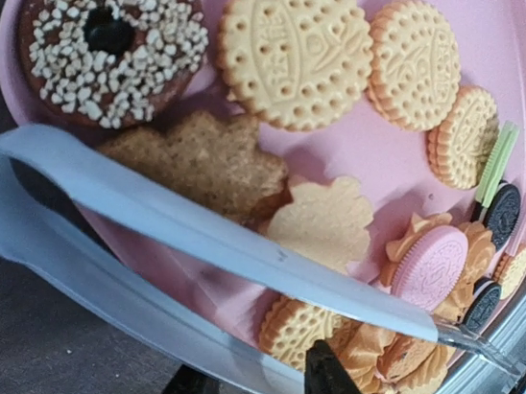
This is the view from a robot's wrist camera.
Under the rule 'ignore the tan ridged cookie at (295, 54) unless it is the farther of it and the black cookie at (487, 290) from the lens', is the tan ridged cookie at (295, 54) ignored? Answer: Yes.
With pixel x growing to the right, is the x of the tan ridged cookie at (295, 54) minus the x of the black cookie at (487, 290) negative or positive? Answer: Negative.
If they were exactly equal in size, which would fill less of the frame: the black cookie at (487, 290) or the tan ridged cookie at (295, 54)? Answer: The black cookie.
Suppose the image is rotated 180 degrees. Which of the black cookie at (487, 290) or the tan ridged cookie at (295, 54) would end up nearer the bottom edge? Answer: The tan ridged cookie.
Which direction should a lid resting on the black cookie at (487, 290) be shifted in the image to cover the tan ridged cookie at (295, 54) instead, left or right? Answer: Left.
